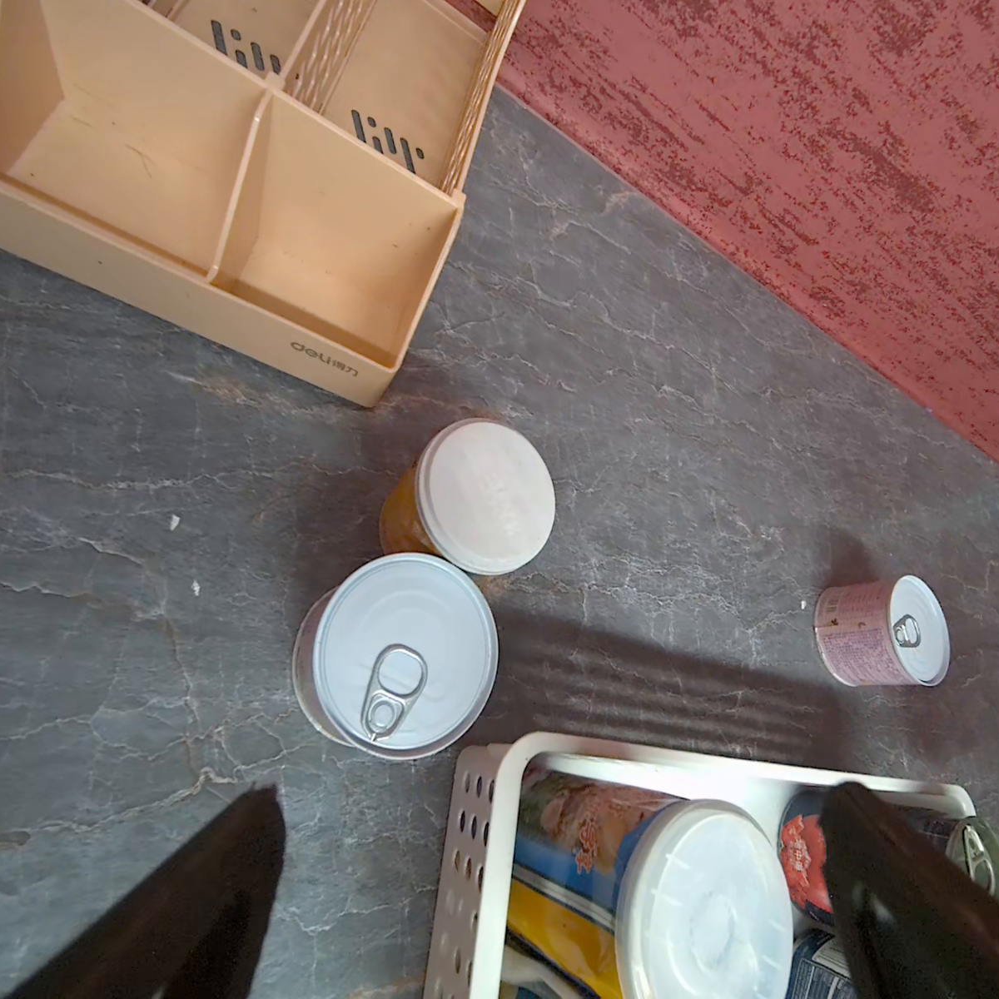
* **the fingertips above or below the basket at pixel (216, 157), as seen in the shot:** below
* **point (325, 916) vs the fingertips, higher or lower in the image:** lower
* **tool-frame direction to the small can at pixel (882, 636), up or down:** down
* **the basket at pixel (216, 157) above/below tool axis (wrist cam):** up by 101 millimeters
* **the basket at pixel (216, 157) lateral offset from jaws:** left by 149 millimeters
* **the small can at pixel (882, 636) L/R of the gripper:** right
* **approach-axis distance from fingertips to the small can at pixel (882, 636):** 256 millimeters
